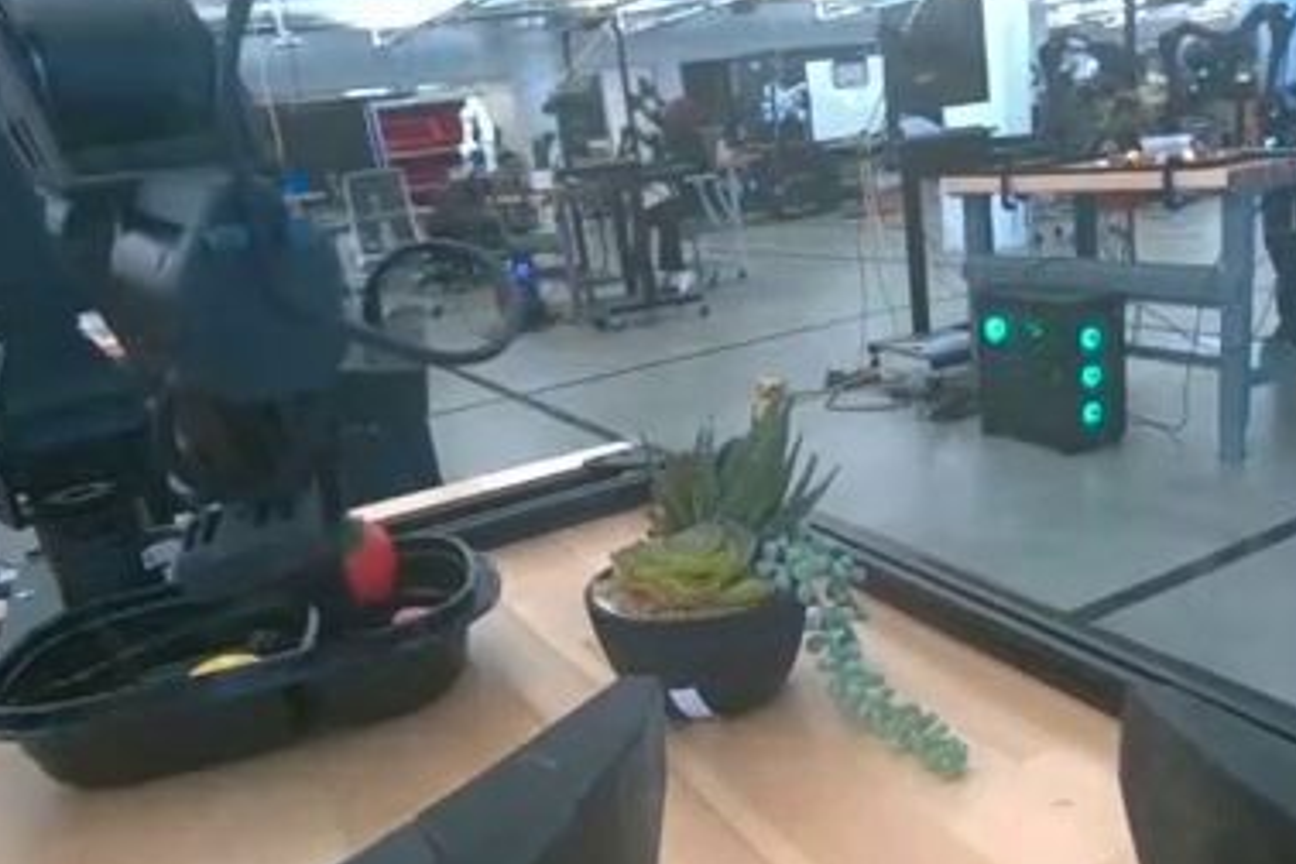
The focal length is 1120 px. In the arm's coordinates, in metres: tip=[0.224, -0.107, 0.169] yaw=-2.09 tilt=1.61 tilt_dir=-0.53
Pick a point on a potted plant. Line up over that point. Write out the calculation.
Potted plant: at (721, 594)
Spot straight below the gripper: below the image
Gap right in the image ≈ -0.057 m
Gap up in the image ≈ 0.354 m
Image right, in the arm's axes = (cos(yaw), sin(yaw)) = (cos(-2.09), sin(-2.09)) = (-0.496, -0.868)
Image up, in the arm's axes = (-sin(yaw), cos(yaw)) = (0.868, -0.496)
Move = gap right × image right + gap up × image up = -0.057 × (-0.496, -0.868) + 0.354 × (0.868, -0.496) = (0.336, -0.126) m
New position = tip + move = (0.224, -0.107) + (0.336, -0.126) = (0.560, -0.233) m
Length of the move = √(0.336² + (-0.126)²) = 0.359 m
Lined up before the move (within 0.02 m)? 0.359 ≥ 0.02, so no
